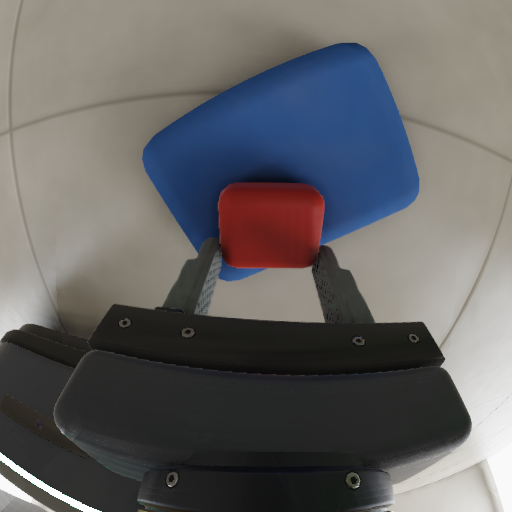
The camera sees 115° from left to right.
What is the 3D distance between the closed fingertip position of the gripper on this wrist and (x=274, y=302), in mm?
120

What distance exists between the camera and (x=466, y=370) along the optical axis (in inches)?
13.73

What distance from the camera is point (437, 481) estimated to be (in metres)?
1.41

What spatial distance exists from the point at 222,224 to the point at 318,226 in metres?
0.05

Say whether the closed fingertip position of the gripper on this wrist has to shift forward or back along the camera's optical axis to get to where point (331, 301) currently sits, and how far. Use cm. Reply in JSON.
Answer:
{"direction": "back", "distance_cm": 4.7}

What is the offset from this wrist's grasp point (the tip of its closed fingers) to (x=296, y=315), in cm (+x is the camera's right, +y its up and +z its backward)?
(3.8, -6.7, -11.5)

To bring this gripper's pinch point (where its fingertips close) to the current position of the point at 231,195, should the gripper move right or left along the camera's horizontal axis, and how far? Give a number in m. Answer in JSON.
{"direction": "left", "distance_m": 0.020}

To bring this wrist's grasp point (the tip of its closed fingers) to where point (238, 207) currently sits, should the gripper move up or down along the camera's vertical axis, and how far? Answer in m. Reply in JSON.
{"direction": "up", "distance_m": 0.024}

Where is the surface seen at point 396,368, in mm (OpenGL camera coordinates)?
(40, -32, -61)

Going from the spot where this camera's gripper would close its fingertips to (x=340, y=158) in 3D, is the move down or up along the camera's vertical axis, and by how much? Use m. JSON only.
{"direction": "up", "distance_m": 0.059}

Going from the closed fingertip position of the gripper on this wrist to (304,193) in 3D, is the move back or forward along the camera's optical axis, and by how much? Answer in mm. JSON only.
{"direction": "back", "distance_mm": 33}

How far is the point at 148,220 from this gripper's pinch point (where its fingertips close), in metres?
0.14

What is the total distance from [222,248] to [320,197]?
0.204ft

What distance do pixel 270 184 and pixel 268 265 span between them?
47mm

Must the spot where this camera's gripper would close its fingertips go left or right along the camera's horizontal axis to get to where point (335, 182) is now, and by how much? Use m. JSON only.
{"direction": "right", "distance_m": 0.042}

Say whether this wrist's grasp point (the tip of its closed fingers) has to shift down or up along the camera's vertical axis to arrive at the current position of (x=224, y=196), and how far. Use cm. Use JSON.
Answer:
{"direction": "up", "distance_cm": 3.1}

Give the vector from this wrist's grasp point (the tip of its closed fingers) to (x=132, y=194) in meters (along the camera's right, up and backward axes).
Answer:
(-0.125, 0.058, -0.055)

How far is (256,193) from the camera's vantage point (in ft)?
0.43

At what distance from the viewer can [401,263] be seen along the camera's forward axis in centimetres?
24.3

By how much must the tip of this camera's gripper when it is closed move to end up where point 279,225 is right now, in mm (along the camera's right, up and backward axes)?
(5, 16, 29)
